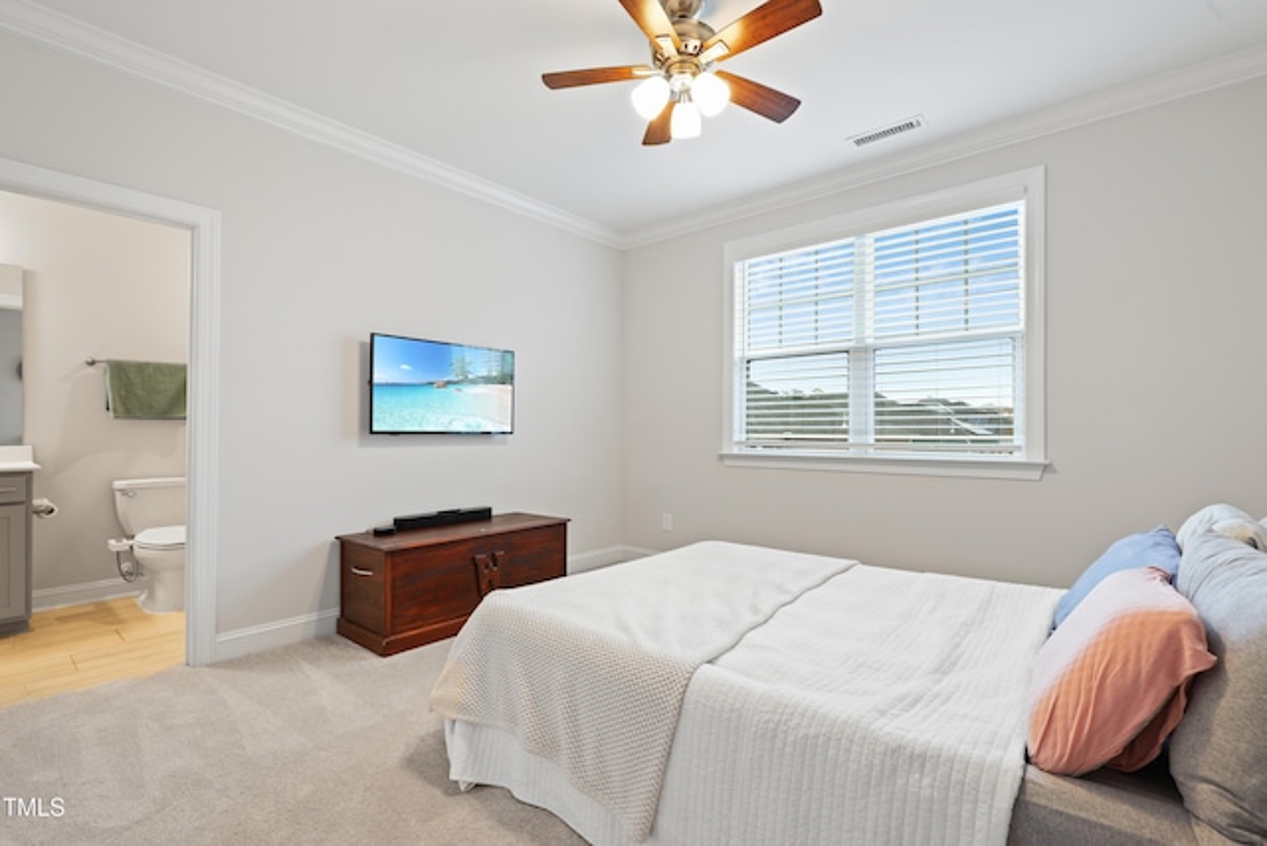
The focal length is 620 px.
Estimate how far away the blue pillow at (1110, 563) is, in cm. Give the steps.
Edges: (1056, 604), (1181, 554)
Actual size ≈ 37.2 cm
Size in pixels = √((1181 - 1056)² + (604 - 554)²) = 135 px
Depth = focal length × actual size / size in pixels = 620 × 37.2 / 135 = 170.8 cm
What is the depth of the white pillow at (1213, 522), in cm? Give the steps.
Edges: (1175, 535), (1262, 534)
Actual size ≈ 24.8 cm
Size in pixels = √((1262 - 1175)² + (535 - 534)²) = 87 px
Depth = focal length × actual size / size in pixels = 620 × 24.8 / 87 = 176.7 cm
